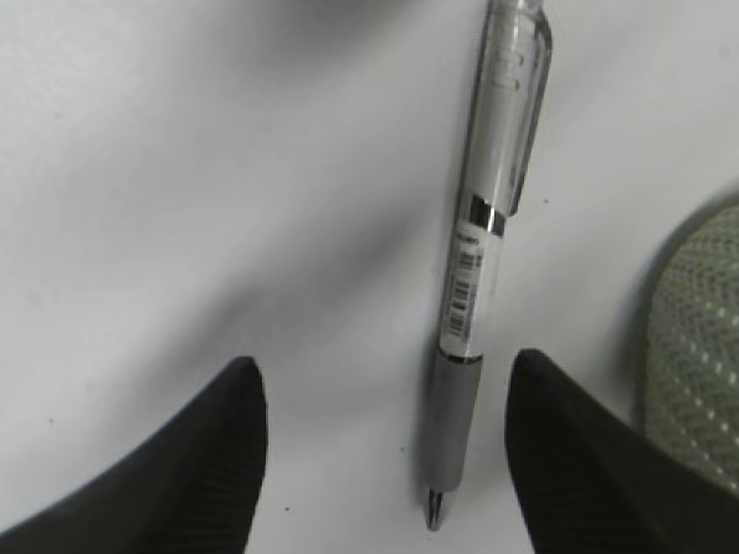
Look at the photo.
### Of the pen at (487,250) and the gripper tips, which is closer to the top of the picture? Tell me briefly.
The pen at (487,250) is closer to the top edge than the gripper tips.

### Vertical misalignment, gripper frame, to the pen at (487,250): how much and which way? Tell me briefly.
2.0 centimetres up.

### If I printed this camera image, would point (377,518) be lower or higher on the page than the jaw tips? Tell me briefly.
In the camera image, point (377,518) appears lower than the jaw tips.

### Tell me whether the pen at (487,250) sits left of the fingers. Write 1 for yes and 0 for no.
0

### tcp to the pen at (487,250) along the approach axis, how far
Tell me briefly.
Approximately 3.1 centimetres.

